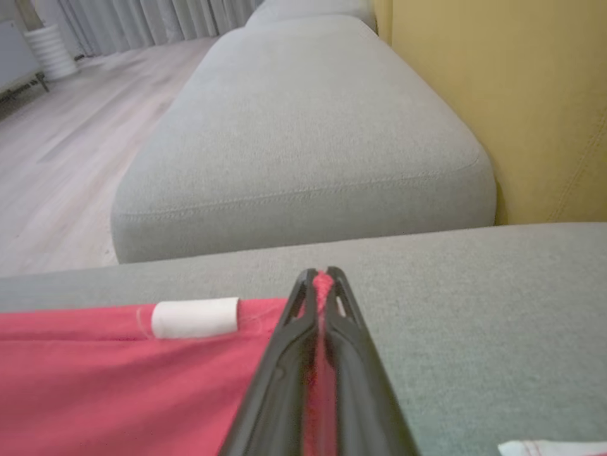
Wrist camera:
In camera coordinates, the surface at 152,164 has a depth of 46.7 centimetres.
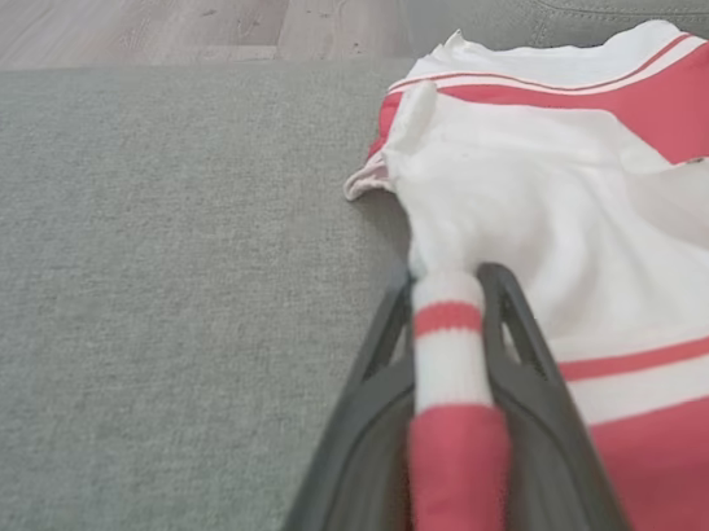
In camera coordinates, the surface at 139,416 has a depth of 16.8 centimetres.
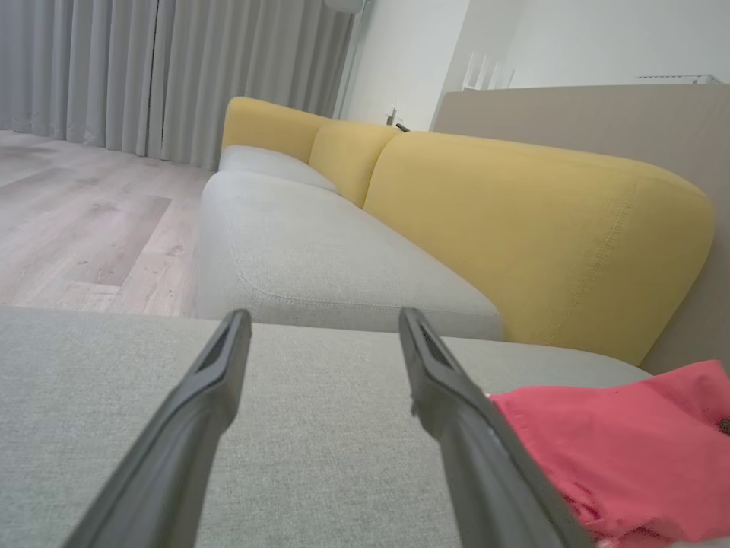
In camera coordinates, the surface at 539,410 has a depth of 28.4 centimetres.
